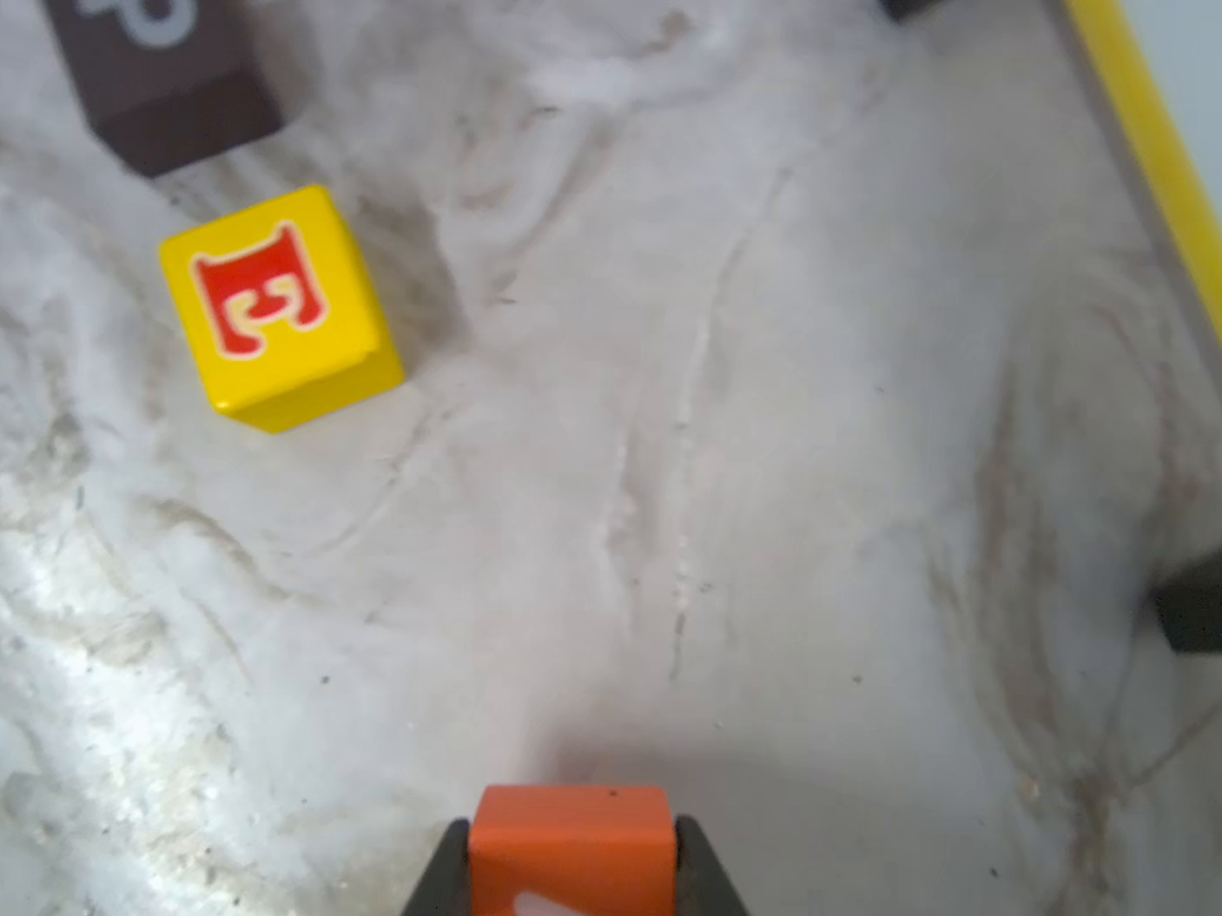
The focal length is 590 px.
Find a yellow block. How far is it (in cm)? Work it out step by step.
Pixel: (269, 284)
Edges: (191, 347), (370, 281)
Apparent size = sqrt((370 - 191)^2 + (347 - 281)^2) = 191 px
True size: about 3.0 cm
Distance = focal length * true size / apparent size = 590 * 3.0 / 191 = 9.3 cm
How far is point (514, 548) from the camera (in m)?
0.12
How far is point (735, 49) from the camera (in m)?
0.12
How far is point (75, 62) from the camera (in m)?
0.10
